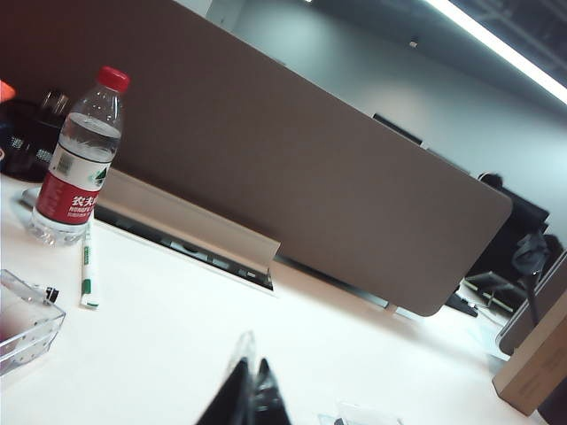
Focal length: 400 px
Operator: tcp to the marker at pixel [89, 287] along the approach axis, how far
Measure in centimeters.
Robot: The marker at pixel [89, 287] is 29.5 centimeters ahead.
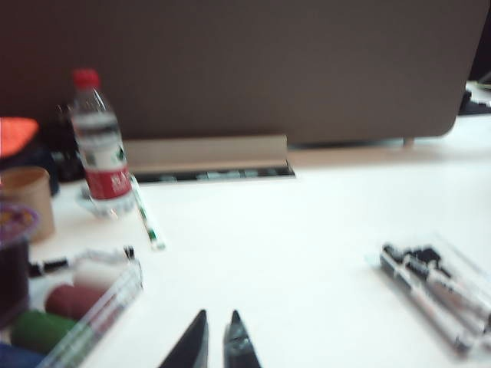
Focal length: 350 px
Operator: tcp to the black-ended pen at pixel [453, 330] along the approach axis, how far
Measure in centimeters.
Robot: The black-ended pen at pixel [453, 330] is 17.3 centimeters ahead.
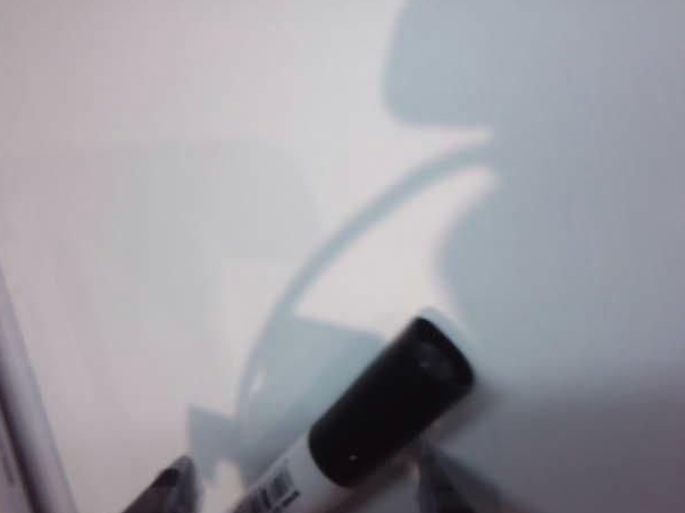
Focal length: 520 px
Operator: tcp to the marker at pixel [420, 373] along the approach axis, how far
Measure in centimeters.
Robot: The marker at pixel [420, 373] is 0.6 centimeters ahead.
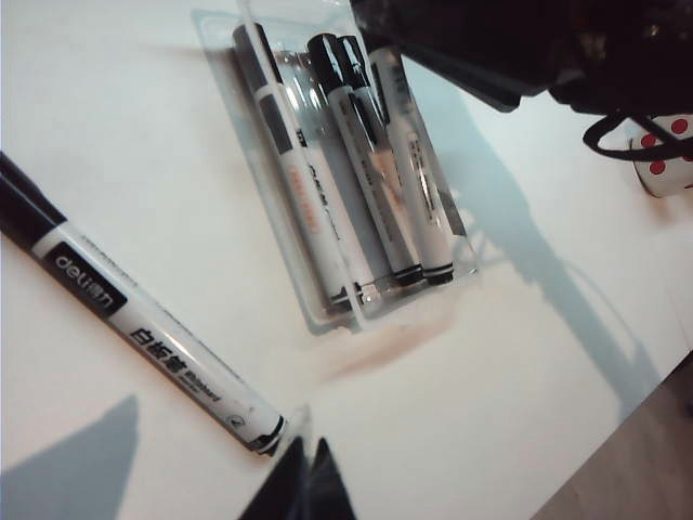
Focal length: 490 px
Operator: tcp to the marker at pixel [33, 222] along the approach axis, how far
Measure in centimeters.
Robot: The marker at pixel [33, 222] is 7.8 centimeters ahead.
